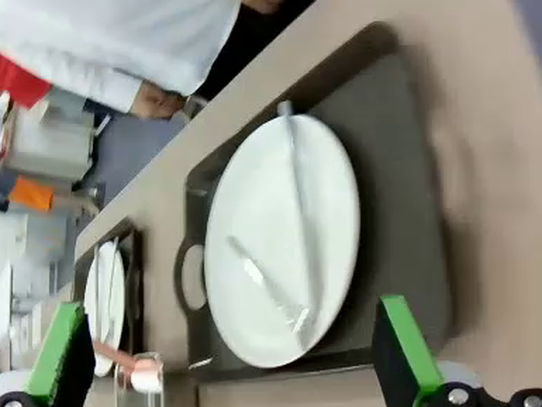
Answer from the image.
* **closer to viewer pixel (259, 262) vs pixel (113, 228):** pixel (259, 262)
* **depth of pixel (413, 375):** 10.7 centimetres
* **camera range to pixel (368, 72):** 47.0 centimetres
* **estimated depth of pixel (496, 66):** 35.8 centimetres
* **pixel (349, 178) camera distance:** 44.9 centimetres
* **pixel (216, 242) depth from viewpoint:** 62.6 centimetres
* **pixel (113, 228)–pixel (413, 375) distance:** 90.8 centimetres
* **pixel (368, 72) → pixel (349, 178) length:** 10.6 centimetres
